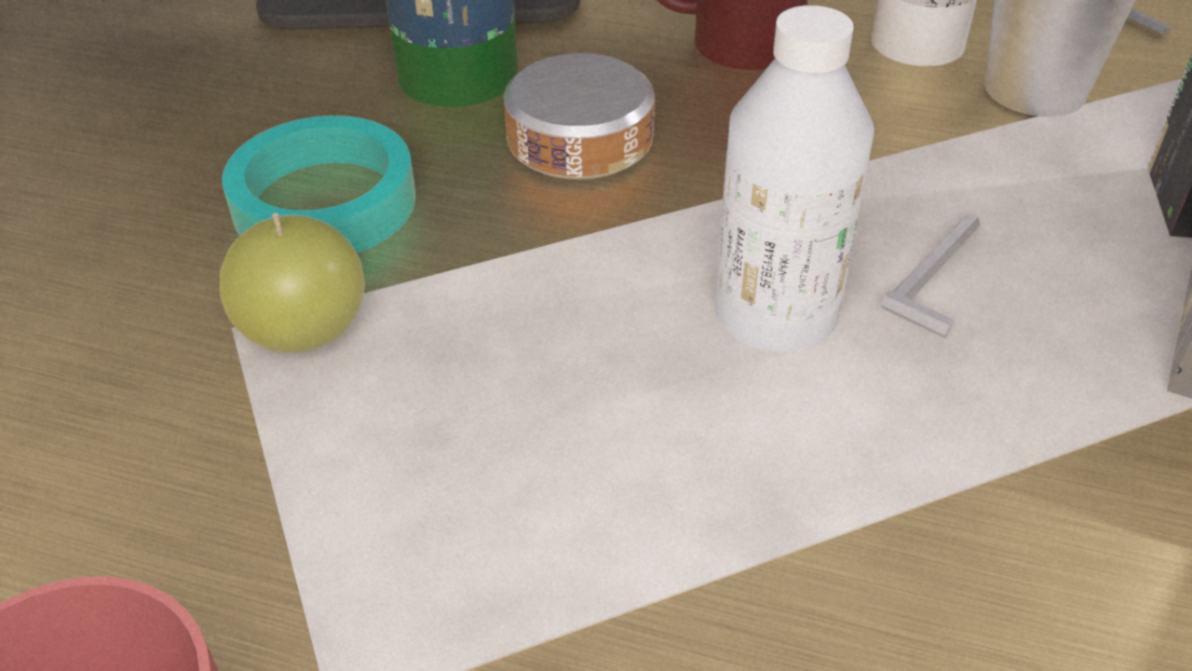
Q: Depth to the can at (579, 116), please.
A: about 619 mm
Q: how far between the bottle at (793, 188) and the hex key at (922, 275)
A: about 123 mm
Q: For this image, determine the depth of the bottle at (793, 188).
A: about 469 mm
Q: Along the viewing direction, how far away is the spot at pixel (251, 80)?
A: about 715 mm
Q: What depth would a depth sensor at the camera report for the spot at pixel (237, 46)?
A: about 746 mm
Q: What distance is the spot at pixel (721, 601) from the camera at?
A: about 437 mm
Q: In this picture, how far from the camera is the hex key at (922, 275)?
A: about 558 mm
